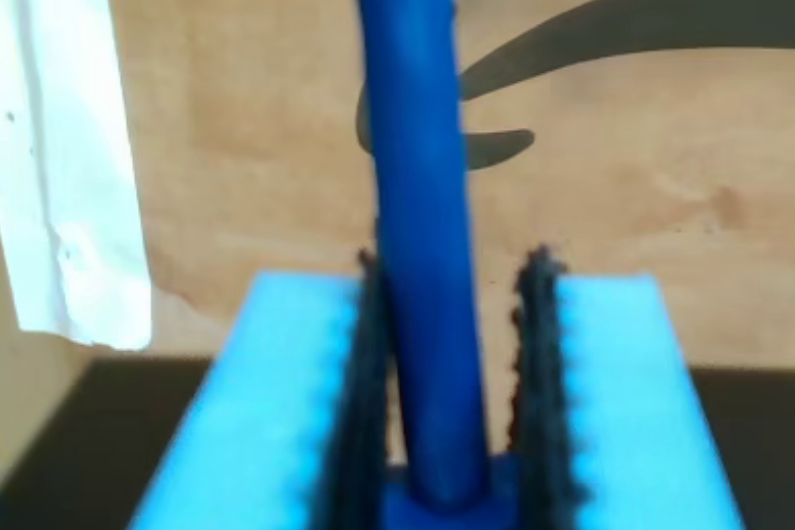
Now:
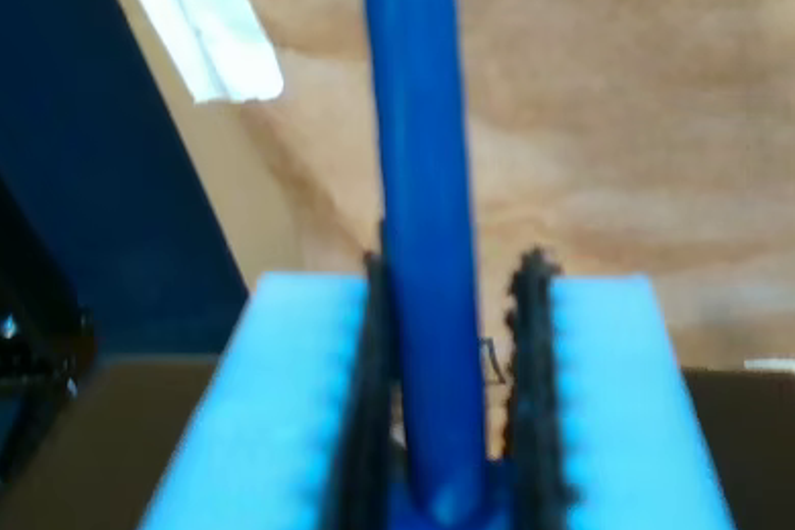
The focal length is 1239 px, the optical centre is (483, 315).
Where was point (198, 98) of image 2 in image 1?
[25, 325]
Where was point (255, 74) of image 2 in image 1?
[117, 316]
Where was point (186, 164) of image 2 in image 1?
out of view
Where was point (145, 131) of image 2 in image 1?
out of view
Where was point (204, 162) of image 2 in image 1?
[4, 405]
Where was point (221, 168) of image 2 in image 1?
[25, 418]
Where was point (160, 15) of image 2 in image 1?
[10, 206]
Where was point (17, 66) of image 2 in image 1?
out of view
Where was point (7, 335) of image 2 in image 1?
out of view
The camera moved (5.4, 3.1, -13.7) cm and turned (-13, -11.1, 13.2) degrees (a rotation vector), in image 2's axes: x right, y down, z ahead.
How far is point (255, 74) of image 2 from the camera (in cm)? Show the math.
Match in image 1: (117, 316)
Lens distortion: small
Without the rotation = (117, 316) rotated by (13, 11.1, -13.2) degrees = (339, 93)
Shift in x = 339 - 255 = 84 px
Pixels from centre = 339 - 483 = -144 px
Depth = (focal length × move right - pixels from centre × move ahead) / shift = (1239 × 5.4 - (-144) × (-13.7)) / 84 = (6690.6 - 1972.8) / 84 = 4717.8 / 84 = 56.2 cm
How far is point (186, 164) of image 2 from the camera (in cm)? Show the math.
Match in image 1: out of view, so can't triangulate
Depth by eye ≈ 63.2 cm
